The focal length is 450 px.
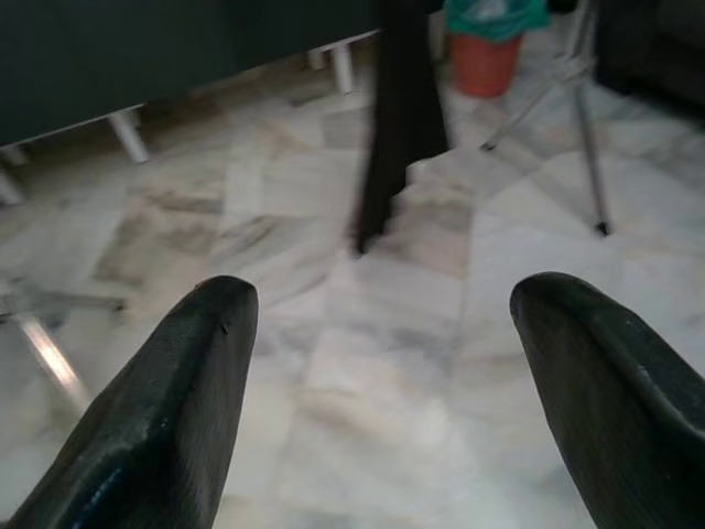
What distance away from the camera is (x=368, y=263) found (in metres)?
1.007

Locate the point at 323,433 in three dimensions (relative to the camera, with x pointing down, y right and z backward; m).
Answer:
(0.299, -0.056, -0.786)

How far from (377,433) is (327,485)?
117 millimetres

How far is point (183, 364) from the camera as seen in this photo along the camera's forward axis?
0.210 ft

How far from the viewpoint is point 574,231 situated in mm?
1000

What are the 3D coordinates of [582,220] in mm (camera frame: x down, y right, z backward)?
(-98, 520, -1019)

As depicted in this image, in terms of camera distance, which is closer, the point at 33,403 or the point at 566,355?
the point at 566,355

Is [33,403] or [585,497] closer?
[585,497]

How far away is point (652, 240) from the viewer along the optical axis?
3.128 ft

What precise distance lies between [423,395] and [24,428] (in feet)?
2.477

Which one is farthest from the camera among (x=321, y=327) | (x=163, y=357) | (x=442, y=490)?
(x=321, y=327)

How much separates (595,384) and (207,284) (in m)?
0.071

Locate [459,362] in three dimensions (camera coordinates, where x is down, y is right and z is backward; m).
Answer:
(0.184, 0.196, -0.839)

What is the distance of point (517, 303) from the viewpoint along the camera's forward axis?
0.101 m

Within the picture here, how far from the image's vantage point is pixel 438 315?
0.901 metres

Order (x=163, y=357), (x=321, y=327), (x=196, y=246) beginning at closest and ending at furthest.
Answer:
(x=163, y=357) < (x=321, y=327) < (x=196, y=246)

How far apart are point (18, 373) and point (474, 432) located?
91.6 cm

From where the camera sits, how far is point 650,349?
0.065 m

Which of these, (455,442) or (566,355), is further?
(455,442)

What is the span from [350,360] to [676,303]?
0.634m

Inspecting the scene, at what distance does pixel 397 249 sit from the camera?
3.376ft

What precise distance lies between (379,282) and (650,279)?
0.545m

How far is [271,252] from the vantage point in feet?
3.511
